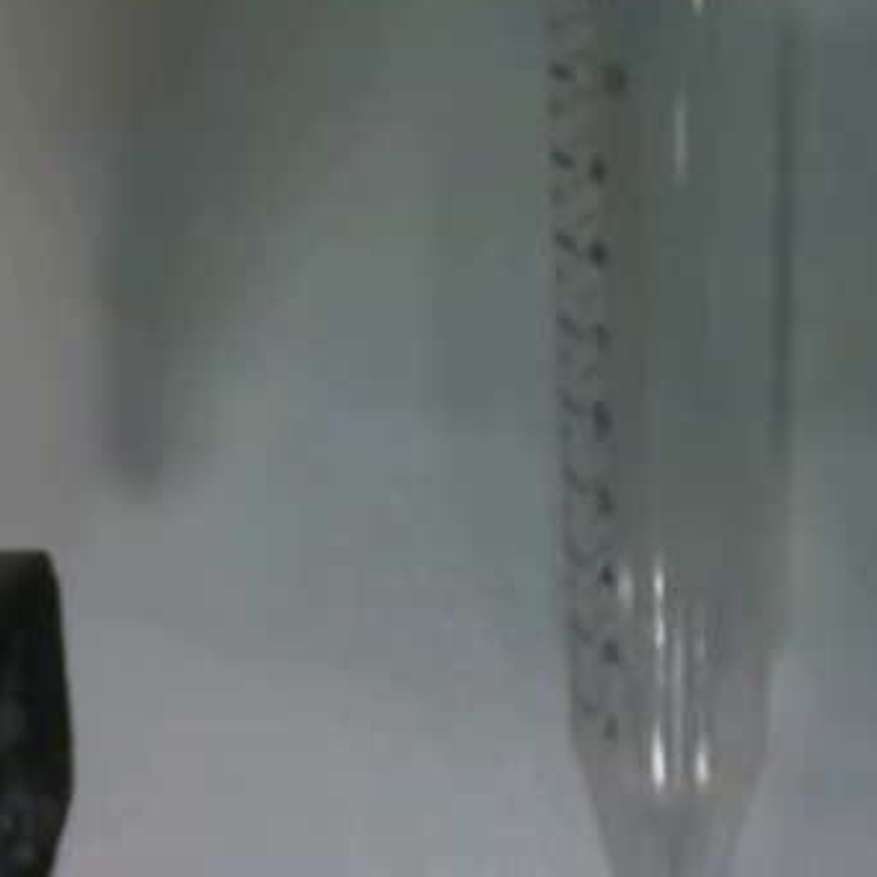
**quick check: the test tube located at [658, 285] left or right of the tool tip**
right

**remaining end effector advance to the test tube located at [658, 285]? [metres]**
0.014 m

